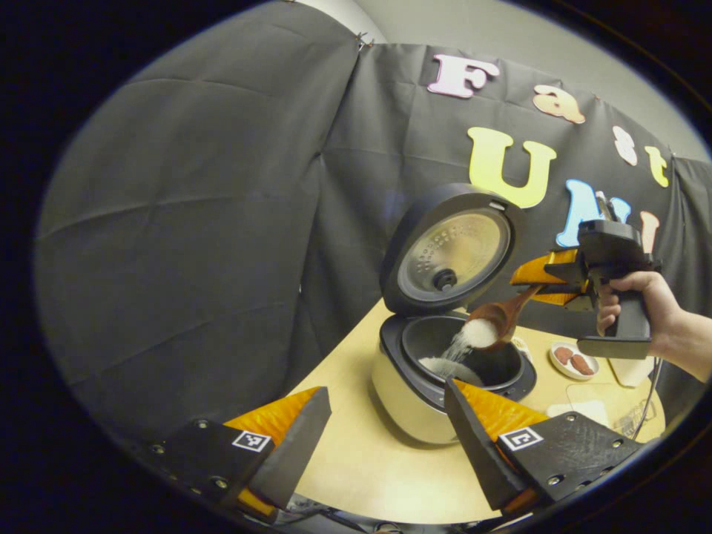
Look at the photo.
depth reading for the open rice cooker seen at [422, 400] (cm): 24.3
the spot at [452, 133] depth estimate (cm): 68.4
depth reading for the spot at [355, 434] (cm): 29.8
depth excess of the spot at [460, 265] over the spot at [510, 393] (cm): 16.6
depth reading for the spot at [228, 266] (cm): 63.6
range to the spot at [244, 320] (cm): 71.5
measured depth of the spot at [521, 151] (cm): 60.7
